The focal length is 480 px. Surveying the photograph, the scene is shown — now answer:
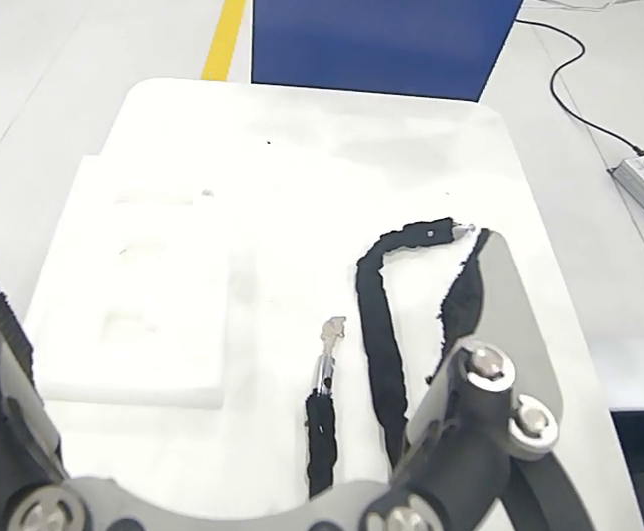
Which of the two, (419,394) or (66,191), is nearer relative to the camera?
(419,394)

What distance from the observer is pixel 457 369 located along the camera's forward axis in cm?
9.0

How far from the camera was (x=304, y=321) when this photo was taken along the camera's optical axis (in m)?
0.529

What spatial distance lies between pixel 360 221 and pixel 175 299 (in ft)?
0.850

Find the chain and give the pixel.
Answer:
[330,336]

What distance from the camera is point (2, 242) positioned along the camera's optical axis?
1.185 metres

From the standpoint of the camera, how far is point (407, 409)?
19.34 inches

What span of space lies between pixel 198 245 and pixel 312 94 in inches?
14.60

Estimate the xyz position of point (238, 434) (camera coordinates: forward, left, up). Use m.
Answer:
(0.451, 0.077, -0.155)

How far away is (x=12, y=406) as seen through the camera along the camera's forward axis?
0.224 ft

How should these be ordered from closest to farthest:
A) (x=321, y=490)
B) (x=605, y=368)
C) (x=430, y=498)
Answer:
(x=430, y=498) → (x=321, y=490) → (x=605, y=368)

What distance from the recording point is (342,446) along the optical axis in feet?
1.515

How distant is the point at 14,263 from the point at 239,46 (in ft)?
4.020

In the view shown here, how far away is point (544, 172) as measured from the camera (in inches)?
65.01

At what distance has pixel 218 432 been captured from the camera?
17.65 inches

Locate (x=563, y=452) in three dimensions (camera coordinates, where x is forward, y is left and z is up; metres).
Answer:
(0.493, -0.217, -0.169)

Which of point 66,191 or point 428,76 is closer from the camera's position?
point 428,76

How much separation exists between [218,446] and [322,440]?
93 millimetres

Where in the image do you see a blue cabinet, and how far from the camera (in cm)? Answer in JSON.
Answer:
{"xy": [386, 2], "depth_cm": 71.5}
